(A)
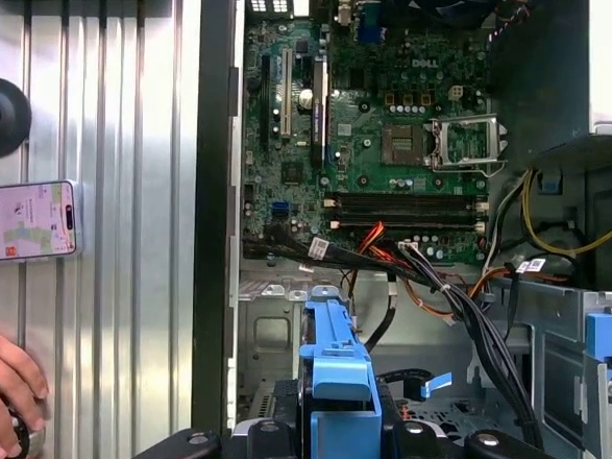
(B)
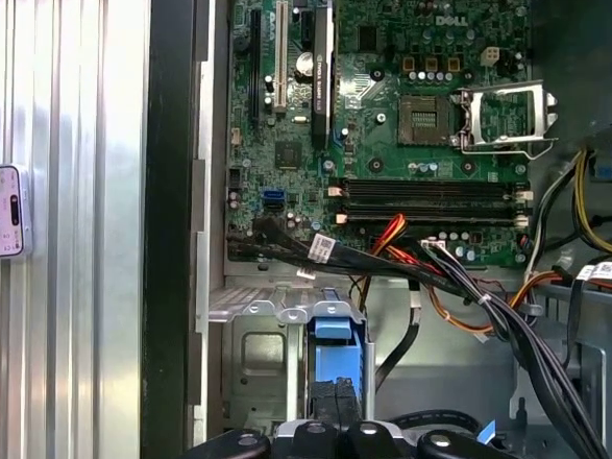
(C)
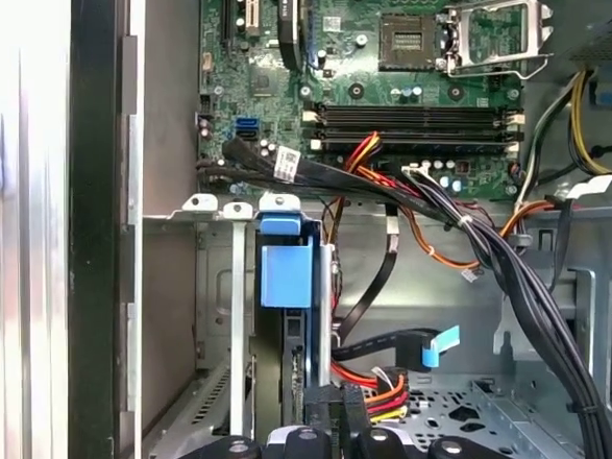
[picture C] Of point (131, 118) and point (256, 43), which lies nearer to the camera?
point (131, 118)

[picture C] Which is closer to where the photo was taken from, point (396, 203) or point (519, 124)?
point (396, 203)

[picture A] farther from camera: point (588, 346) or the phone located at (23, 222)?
the phone located at (23, 222)

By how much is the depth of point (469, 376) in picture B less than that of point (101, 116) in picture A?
3.3 in

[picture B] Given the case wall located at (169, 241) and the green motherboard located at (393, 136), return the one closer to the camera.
the case wall

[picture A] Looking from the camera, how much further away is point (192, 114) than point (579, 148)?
4.5 in

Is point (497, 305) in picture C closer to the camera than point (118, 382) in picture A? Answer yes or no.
yes

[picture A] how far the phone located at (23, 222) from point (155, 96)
7.3 in

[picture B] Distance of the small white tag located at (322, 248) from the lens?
10.2 in

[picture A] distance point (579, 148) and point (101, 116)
17.5 in

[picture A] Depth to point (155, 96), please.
17.1 in

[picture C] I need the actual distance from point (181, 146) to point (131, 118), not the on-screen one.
4.7 in

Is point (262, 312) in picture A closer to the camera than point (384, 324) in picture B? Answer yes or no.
no

